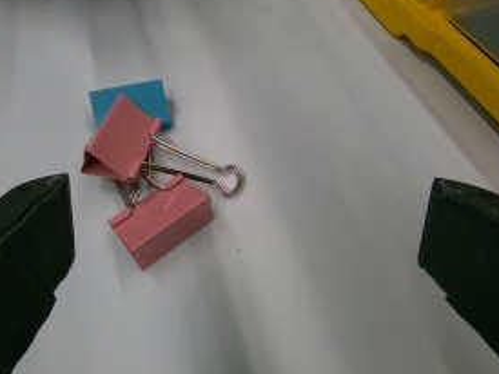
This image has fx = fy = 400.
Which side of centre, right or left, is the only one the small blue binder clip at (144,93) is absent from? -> right
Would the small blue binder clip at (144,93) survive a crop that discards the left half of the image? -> no
